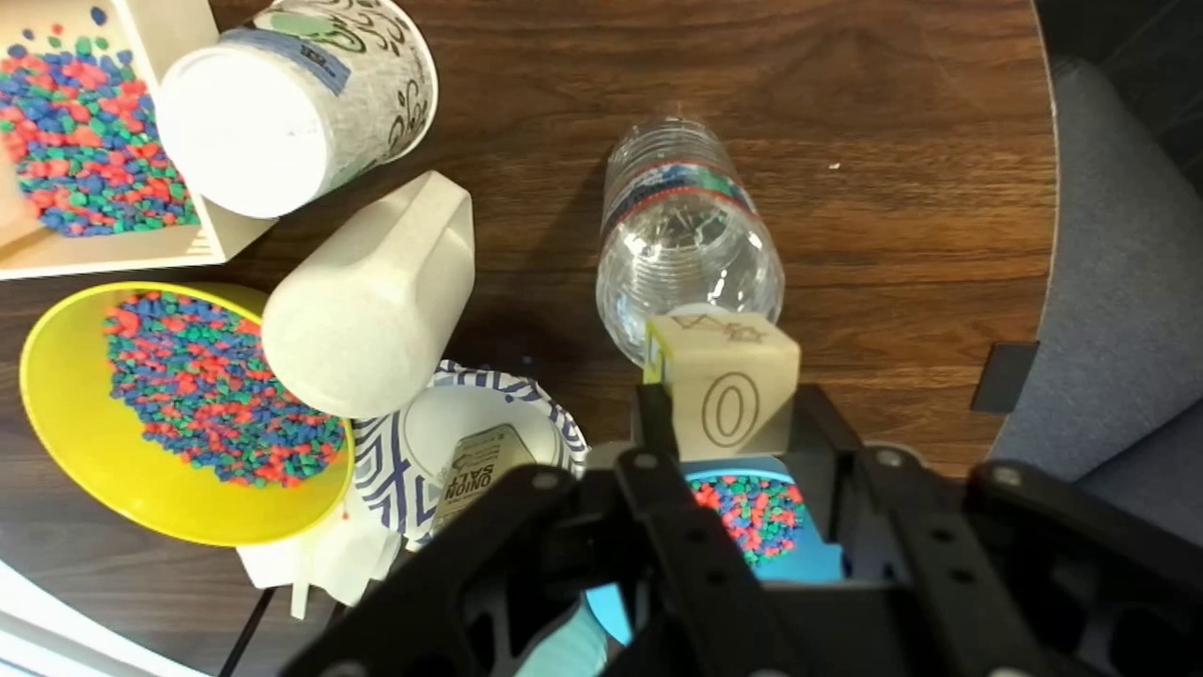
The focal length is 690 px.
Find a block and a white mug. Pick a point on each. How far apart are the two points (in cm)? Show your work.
Block: pixel (729, 390), depth ≈ 15.8 cm
White mug: pixel (370, 301), depth ≈ 29.4 cm
Difference across the image ≈ 13.2 cm
Depth difference = 29.4 - 15.8 = 13.6 cm
Straight-line distance = √(difference across the image² + depth difference²) = √(13.2² + 13.6²) = 19.0 cm
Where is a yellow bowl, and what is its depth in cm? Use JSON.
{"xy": [188, 414], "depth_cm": 42.7}
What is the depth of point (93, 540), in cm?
51.4
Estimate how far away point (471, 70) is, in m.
0.344
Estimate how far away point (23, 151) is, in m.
0.355
